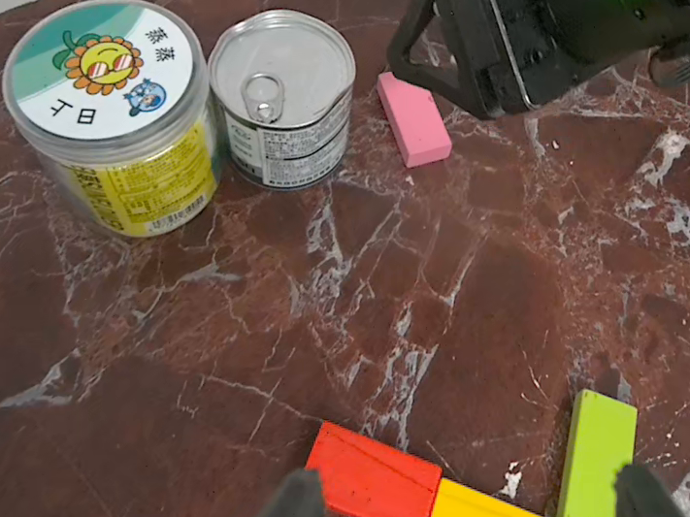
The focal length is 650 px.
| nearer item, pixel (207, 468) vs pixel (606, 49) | Pixel (606, 49) |
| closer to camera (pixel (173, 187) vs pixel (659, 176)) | Pixel (173, 187) |
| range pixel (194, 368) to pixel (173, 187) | 84 mm |
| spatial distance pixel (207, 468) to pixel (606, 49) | 250 mm |
